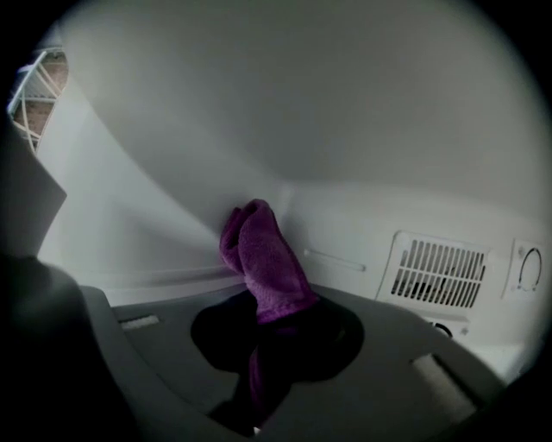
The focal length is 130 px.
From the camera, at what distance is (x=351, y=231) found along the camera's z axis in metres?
0.11

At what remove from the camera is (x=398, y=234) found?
82 millimetres

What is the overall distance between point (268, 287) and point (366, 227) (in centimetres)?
9.2

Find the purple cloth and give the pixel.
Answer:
[263, 260]

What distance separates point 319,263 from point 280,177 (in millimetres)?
95

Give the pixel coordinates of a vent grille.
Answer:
[440, 272]

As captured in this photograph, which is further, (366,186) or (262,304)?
(366,186)

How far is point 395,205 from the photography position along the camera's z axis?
3.38 inches

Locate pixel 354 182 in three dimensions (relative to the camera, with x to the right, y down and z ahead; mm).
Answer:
(69, -33, 105)

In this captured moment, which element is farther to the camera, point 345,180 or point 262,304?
point 345,180

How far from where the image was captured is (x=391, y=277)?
0.08m

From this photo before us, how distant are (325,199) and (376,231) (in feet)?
0.18

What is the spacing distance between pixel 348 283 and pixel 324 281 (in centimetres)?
2.2

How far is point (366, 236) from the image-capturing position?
98 millimetres

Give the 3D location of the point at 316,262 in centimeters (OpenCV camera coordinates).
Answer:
(3.8, 4.2, 11.9)

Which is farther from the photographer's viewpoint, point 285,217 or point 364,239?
point 285,217

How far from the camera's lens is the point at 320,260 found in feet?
0.39

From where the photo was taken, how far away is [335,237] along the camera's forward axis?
113 millimetres

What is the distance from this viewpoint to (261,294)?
77 mm
